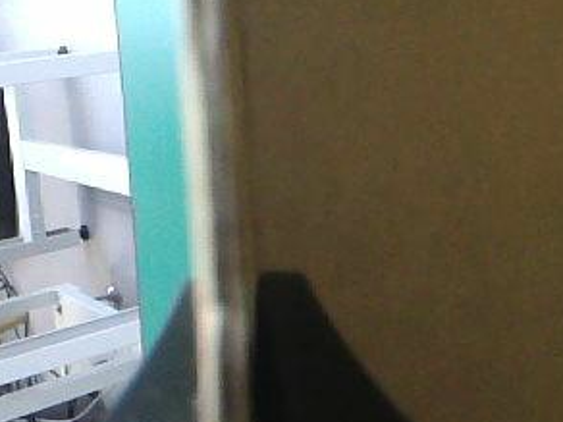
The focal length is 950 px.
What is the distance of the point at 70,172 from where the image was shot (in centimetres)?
312.8

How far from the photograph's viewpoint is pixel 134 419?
0.086 m

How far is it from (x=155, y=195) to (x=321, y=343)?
1.760 ft

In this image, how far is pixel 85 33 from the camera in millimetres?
2705

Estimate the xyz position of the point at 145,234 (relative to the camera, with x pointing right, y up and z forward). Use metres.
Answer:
(-0.093, -0.016, 0.652)

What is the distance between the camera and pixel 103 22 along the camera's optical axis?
2.594 metres

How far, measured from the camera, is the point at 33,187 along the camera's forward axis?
353.8 centimetres

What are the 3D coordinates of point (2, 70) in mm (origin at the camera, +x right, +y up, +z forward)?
(-652, 328, 2186)

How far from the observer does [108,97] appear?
2.822 m

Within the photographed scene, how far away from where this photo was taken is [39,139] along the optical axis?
133.39 inches

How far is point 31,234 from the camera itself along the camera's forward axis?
3.540 metres

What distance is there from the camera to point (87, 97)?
2.969 meters

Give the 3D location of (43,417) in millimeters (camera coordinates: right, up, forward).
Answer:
(-600, -515, 2464)
